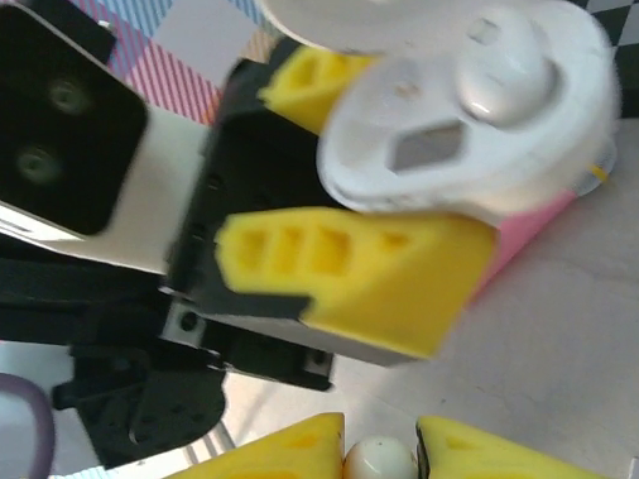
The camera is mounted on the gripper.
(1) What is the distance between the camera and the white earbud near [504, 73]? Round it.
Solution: Its depth is about 3 inches.
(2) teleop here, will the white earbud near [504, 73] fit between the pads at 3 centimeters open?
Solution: yes
